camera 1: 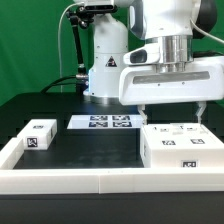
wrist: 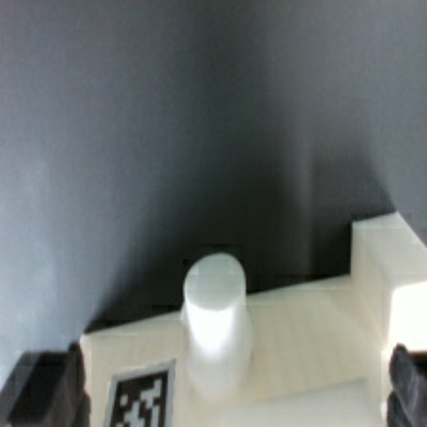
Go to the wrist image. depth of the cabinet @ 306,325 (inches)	4.8
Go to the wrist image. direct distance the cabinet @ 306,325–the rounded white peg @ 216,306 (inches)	1.9
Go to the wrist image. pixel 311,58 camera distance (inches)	4.4
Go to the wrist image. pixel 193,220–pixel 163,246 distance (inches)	0.6
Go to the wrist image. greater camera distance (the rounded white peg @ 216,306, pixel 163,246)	pixel 163,246
